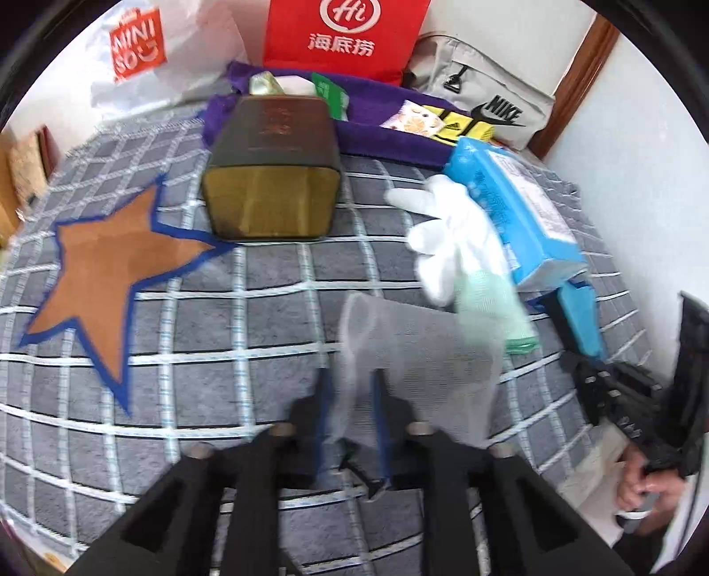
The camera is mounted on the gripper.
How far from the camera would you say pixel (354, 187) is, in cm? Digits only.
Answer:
21.9
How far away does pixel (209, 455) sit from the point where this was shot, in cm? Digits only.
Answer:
6.1
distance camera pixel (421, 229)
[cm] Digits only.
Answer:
18.1
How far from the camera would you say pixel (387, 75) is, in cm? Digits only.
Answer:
31.7
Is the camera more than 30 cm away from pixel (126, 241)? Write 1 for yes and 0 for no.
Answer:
0
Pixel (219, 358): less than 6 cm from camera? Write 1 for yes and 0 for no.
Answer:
0
